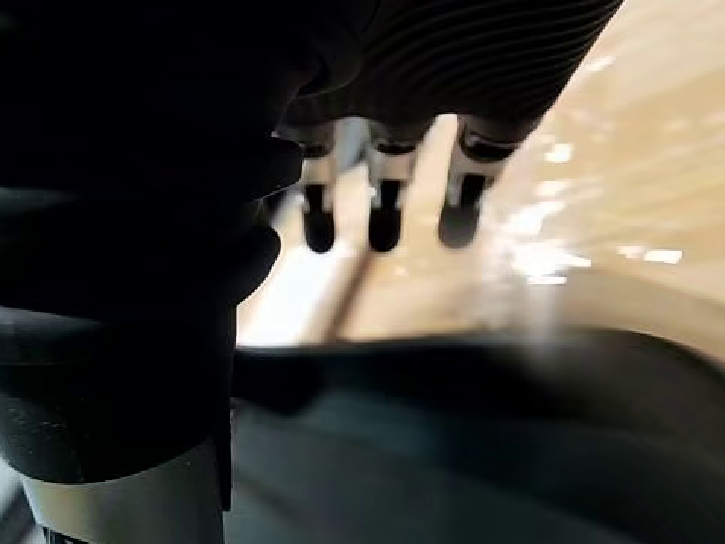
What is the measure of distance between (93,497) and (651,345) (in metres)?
0.121

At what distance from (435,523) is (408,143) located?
103 mm

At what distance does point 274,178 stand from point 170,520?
0.053 meters

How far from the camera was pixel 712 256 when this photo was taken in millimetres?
119

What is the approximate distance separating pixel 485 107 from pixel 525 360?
75mm

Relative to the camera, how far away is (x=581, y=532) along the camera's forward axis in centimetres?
10.5

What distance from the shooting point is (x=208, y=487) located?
0.070m

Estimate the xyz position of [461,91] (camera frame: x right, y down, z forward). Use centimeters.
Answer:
(1.9, -3.4, 9.2)

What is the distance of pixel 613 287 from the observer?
132 millimetres

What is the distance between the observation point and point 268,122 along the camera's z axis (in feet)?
0.199

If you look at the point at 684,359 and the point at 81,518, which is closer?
the point at 81,518

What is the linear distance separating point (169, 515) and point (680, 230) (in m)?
0.136

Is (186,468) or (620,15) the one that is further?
(620,15)

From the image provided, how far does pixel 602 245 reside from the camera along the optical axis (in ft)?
0.465

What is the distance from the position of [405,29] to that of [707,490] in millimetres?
107

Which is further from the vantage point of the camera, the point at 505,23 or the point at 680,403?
the point at 680,403

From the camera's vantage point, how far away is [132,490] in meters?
0.061

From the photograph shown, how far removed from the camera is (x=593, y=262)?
0.462ft

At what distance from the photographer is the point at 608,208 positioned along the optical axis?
14.7 cm

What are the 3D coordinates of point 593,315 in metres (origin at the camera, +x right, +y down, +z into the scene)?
(0.062, 0.012, 0.131)

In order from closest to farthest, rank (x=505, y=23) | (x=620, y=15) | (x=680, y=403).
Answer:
1. (x=505, y=23)
2. (x=680, y=403)
3. (x=620, y=15)

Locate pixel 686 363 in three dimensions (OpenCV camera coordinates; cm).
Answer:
(7.2, 2.1, 10.9)

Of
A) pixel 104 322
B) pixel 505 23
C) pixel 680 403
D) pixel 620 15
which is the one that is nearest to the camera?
pixel 104 322
